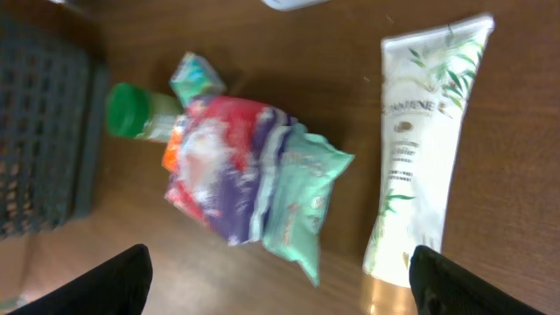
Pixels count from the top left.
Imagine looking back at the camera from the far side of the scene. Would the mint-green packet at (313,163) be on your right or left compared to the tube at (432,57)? right
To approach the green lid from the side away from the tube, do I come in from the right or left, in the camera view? left
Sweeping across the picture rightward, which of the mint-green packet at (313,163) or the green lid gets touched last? the mint-green packet
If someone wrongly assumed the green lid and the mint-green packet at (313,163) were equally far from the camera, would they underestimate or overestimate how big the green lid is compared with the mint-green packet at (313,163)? underestimate
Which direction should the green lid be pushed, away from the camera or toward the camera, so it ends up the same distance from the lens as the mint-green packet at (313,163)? toward the camera
